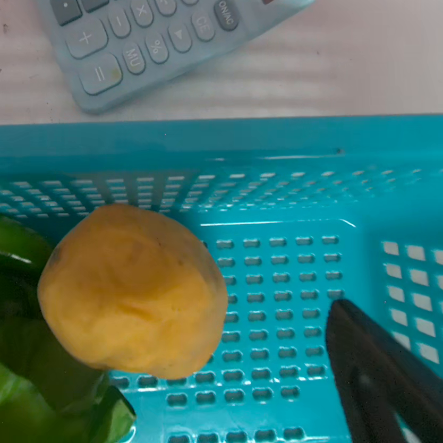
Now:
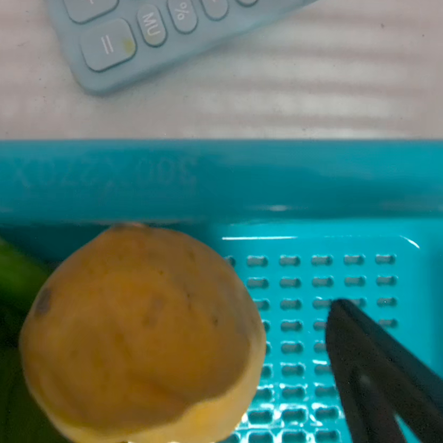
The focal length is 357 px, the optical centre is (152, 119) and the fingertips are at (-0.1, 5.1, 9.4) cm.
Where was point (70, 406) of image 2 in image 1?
[77, 323]
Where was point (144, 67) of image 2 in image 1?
[128, 90]
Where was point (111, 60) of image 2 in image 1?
[103, 85]
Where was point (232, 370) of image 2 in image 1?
[192, 299]
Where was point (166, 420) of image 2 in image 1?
[146, 331]
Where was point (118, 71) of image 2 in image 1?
[108, 94]
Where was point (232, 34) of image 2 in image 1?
[196, 62]
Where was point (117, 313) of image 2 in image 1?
[109, 256]
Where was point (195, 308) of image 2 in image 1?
[165, 253]
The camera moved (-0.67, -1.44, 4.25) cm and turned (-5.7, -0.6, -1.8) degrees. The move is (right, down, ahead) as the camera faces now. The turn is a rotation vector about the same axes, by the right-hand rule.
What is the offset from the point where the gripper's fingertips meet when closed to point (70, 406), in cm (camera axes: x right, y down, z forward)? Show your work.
Same point in image 1: (77, 323)
Lens distortion: small
With the camera's turn undone = (77, 323) rotated by (5.7, 0.6, 1.8) degrees = (79, 276)
Shift in y = 276 - 406 = -130 px
Pixels from centre = 276 - 119 = 157 px
Depth = (focal length * move down - pixels from centre * move ahead) / shift = (357 * (-1.44) - 157 * 4.25) / (-130) = (-514.08 - 667.25) / (-130) = -1181.33 / (-130) = 9.1 cm
Right of the camera ~ -2.1 cm
Down from the camera ~ 6.8 cm
Offset = (right, down, depth) - fingertips = (-2.1, 6.8, 9.1) - (-0.1, 5.1, 9.4) = (-2.0, 1.7, -0.3) cm
Would the fingertips close on that exact spot? maybe
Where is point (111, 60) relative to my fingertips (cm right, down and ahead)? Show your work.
Same point in image 1: (103, 85)
Lens distortion: small
With the camera's turn undone = (103, 85) rotated by (5.7, 0.6, 1.8) degrees = (108, 47)
Shift in y = 47 - 60 = -13 px
Pixels from centre = 47 - 119 = -72 px
Depth = (focal length * move down - pixels from centre * move ahead) / shift = (357 * (-1.44) - (-72) * 4.25) / (-13) = (-514.08 - (-306)) / (-13) = -208.08 / (-13) = 16.0 cm
Right of the camera = (x - centre x) * depth / focal length = (111 - 152) * 16.0 / 357 = -1.8 cm
Down from the camera = (y - centre y) * depth / focal length = (60 - 119) * 16.0 / 357 = -2.6 cm
Offset = (right, down, depth) - fingertips = (-1.8, -2.6, 16.0) - (-0.1, 5.1, 9.4) = (-1.7, -7.7, 6.6) cm
Would the fingertips close on that exact spot? no
